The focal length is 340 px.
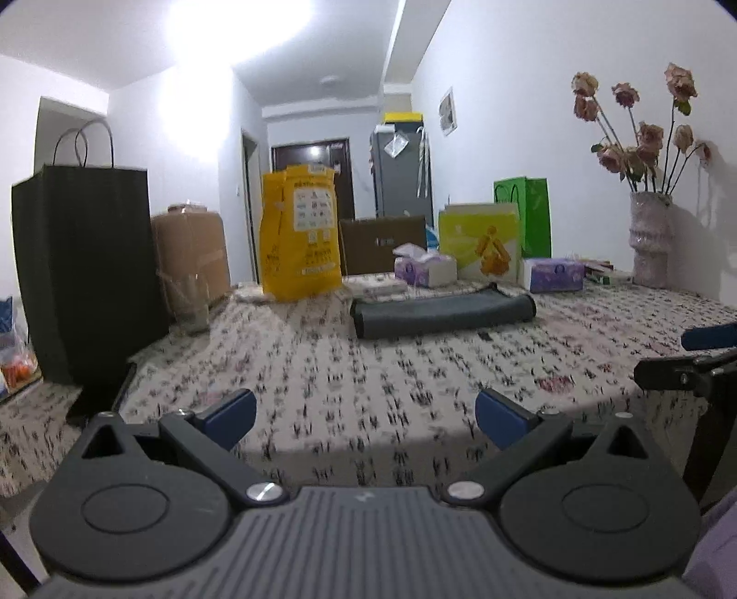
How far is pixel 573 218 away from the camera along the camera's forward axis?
114.3 cm

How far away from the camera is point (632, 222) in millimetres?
674

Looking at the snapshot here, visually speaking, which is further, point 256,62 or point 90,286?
point 256,62

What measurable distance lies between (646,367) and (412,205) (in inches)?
134.36

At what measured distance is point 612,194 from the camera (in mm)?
879

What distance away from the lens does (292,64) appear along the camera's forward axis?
119.80 inches

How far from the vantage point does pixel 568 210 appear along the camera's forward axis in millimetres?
1173

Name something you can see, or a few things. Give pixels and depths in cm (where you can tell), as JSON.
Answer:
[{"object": "yellow bag", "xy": [301, 231], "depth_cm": 75.0}, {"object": "glass", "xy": [189, 299]}, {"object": "green bag", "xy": [529, 216], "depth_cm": 80.8}, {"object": "dark grey towel", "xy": [441, 316], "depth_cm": 50.8}, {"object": "black paper bag", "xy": [87, 272], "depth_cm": 38.4}]

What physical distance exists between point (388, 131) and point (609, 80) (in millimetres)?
2728

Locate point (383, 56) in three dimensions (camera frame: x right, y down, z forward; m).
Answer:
(0.178, -2.731, 3.029)

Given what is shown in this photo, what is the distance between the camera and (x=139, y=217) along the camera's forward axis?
504 millimetres

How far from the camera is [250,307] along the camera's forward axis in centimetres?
75.9

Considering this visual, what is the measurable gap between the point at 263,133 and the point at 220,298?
4445 mm

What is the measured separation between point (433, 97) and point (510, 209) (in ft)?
8.463

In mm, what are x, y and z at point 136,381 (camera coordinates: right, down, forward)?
(-313, 100, 385)

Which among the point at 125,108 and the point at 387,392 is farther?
the point at 125,108

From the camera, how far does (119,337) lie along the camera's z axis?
453 mm

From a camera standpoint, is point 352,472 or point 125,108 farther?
point 125,108
